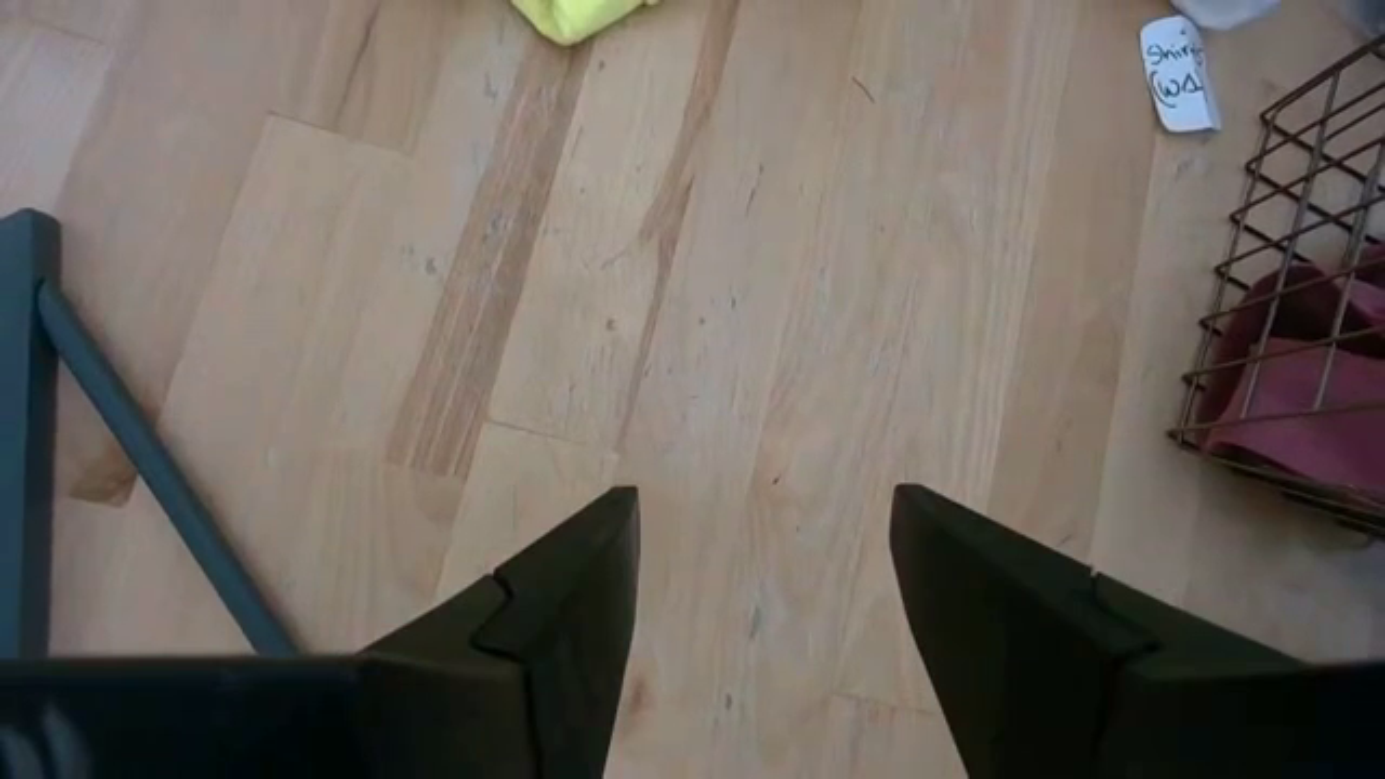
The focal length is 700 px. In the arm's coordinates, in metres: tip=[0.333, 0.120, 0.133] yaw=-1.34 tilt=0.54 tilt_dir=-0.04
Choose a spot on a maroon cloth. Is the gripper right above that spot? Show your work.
Maroon cloth: at (1325, 446)
Spot straight below the gripper: (661, 505)
Offset right in the picture ~ 0.228 m
Offset up in the picture ~ 0.020 m
Picture right, in the arm's axes = (cos(yaw), sin(yaw)) = (cos(-1.34), sin(-1.34)) = (0.229, -0.973)
Picture up, in the arm's axes = (-sin(yaw), cos(yaw)) = (0.973, 0.229)
Move = offset right * picture right + offset up * picture up = 0.228 * (0.229, -0.973) + 0.020 * (0.973, 0.229) = (0.072, -0.217) m
Target = tip + move = (0.333, 0.120) + (0.072, -0.217) = (0.405, -0.097) m
Length of the move = sqrt(0.072**2 + (-0.217)**2) = 0.229 m
Lined up (within 0.02 m)? 0.229 >= 0.02, so no
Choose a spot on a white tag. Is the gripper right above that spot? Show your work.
White tag: at (1171, 42)
Spot straight below the gripper: (661, 505)
Offset right in the picture ~ 0.219 m
Offset up in the picture ~ 0.199 m
Picture right, in the arm's axes = (cos(yaw), sin(yaw)) = (cos(-1.34), sin(-1.34)) = (0.229, -0.973)
Picture up, in the arm's axes = (-sin(yaw), cos(yaw)) = (0.973, 0.229)
Move = offset right * picture right + offset up * picture up = 0.219 * (0.229, -0.973) + 0.199 * (0.973, 0.229) = (0.244, -0.168) m
Target = tip + move = (0.333, 0.120) + (0.244, -0.168) = (0.577, -0.048) m
Length of the move = sqrt(0.244**2 + (-0.168)**2) = 0.296 m
Lined up (within 0.02 m)? 0.296 >= 0.02, so no
